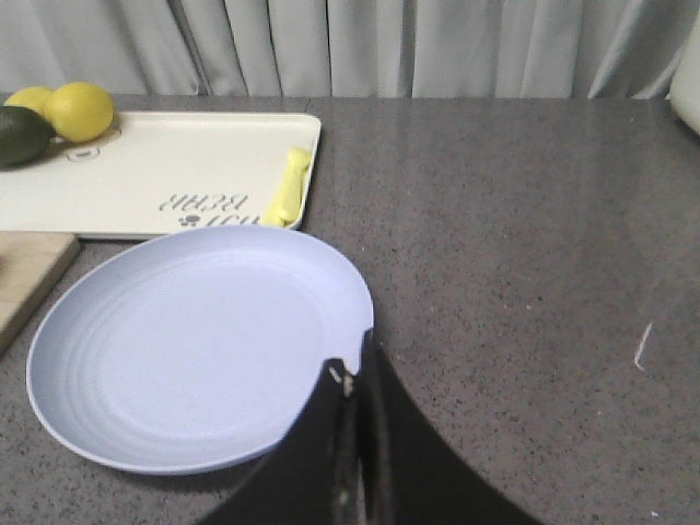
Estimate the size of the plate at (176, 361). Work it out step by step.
Real size: about 21.9 cm
Edge pixels: (27, 386), (372, 314)
Size in pixels = sqrt((372 - 27)^2 + (386 - 314)^2) = 352 px
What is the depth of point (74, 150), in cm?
62.6
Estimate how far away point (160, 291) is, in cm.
42.9
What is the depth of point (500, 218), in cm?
51.4
